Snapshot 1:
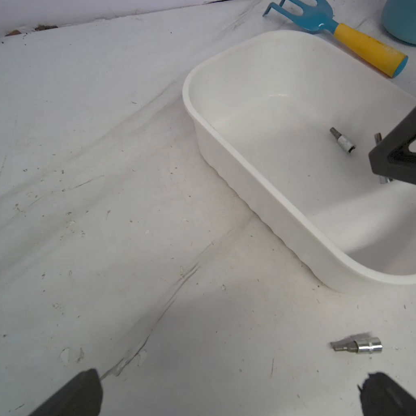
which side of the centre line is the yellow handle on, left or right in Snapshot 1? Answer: right
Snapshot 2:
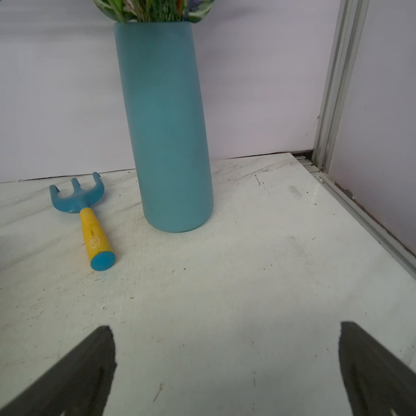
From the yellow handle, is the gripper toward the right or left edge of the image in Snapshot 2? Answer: right
